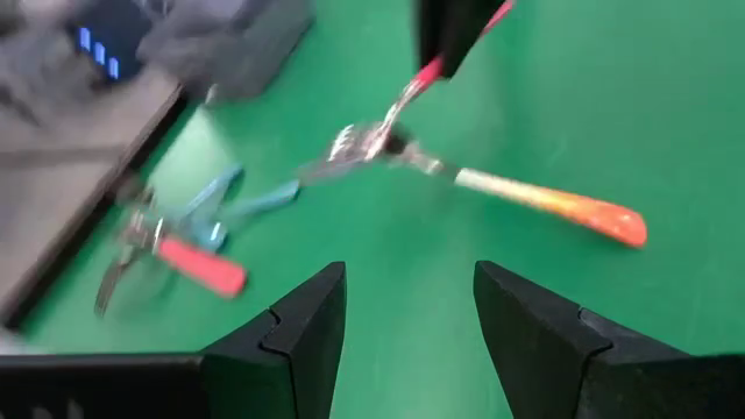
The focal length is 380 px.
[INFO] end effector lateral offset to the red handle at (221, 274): 13.0 centimetres left
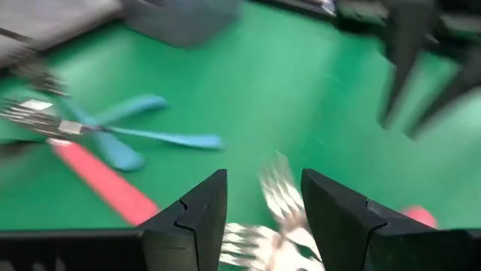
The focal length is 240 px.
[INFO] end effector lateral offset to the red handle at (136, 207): 8.6 centimetres left
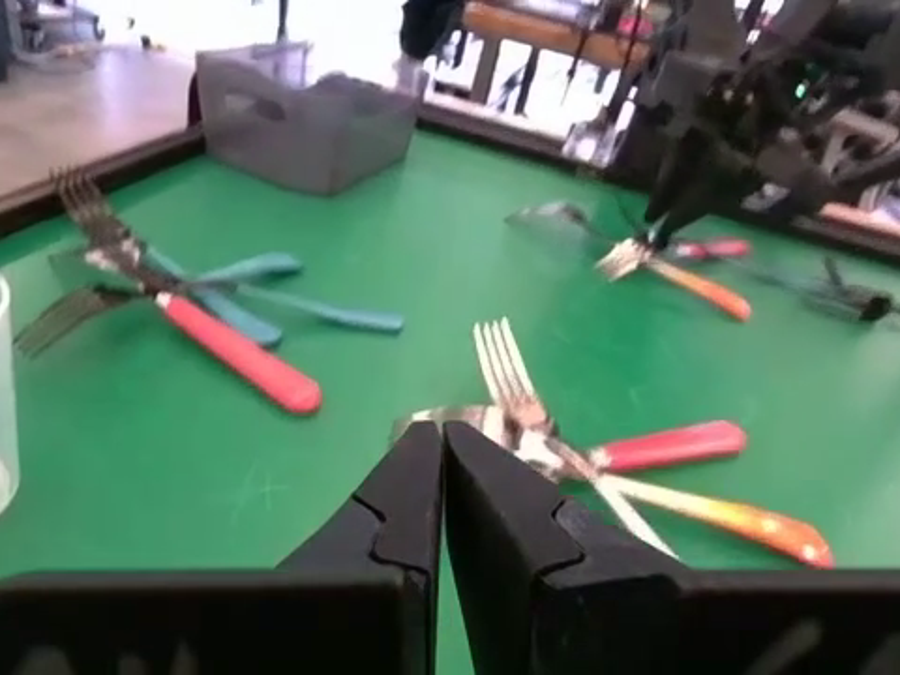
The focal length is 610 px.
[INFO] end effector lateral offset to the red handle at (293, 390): 5.3 centimetres left
